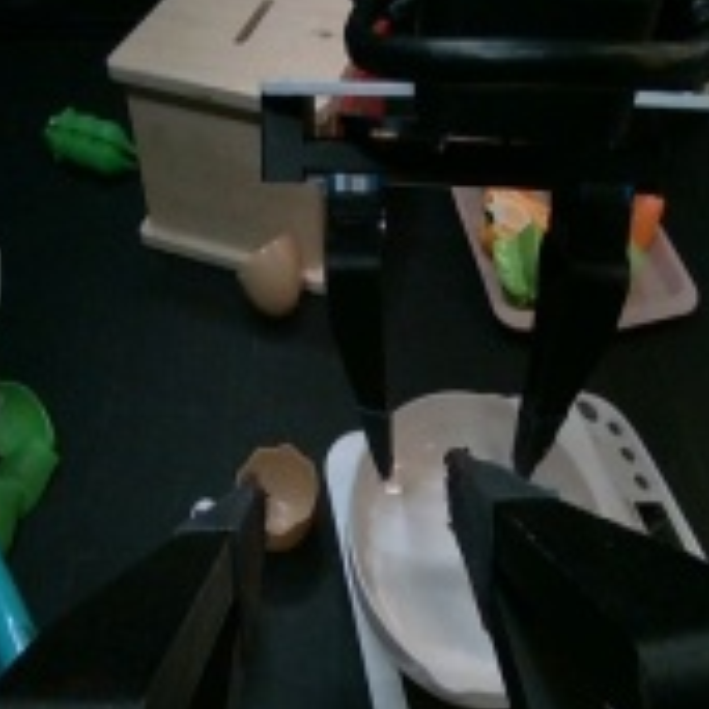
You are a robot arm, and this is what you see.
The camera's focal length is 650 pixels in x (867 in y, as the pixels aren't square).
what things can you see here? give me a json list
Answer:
["wooden box with a slot", "toy eggshell pieces", "white round basin", "pink tray with toy food", "green toys", "blue object", "black gripper fingers"]
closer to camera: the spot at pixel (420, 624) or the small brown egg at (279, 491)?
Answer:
The spot at pixel (420, 624).
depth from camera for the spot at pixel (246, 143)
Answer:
448mm.
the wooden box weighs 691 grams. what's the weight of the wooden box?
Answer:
the wooden box weighs 691 grams.
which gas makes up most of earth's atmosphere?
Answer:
nitrogen
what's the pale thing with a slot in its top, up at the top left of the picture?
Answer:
a wooden box
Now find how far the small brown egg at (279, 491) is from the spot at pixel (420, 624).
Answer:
104mm.
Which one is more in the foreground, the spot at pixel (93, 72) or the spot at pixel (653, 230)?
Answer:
The spot at pixel (653, 230).
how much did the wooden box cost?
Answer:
i can't tell the price of the box from a photo.
